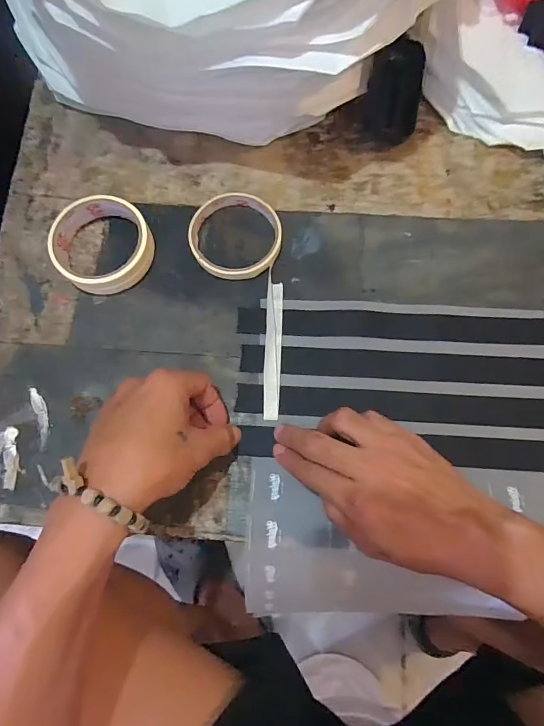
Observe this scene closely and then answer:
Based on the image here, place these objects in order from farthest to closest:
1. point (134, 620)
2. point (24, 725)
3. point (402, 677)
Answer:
point (402, 677) > point (134, 620) > point (24, 725)

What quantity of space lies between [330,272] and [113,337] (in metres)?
0.209

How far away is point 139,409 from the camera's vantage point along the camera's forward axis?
256 millimetres

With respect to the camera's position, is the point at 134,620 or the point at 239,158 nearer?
the point at 134,620

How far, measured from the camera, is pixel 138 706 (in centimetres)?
31.1

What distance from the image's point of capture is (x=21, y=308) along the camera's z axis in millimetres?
377

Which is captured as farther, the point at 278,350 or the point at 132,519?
the point at 278,350

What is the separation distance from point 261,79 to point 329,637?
73.9 centimetres

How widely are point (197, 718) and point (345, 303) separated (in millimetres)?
372

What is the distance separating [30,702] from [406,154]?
0.513m

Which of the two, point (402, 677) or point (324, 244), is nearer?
point (324, 244)

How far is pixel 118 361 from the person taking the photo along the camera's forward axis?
0.365 metres

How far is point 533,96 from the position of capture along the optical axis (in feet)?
1.306

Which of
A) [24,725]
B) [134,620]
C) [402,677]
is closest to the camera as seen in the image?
[24,725]

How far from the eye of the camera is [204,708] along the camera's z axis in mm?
342

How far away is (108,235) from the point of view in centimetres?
40.4

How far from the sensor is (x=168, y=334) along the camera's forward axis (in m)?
0.371

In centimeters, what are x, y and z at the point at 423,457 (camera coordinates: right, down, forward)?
(10.5, 6.5, 28.3)

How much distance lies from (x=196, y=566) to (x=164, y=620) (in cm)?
24.6

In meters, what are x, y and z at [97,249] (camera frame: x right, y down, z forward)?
(-0.169, -0.110, 0.398)

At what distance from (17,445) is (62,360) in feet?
0.263

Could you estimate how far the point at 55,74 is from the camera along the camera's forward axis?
415 mm

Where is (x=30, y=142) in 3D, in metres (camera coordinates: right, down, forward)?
(-0.246, -0.225, 0.419)
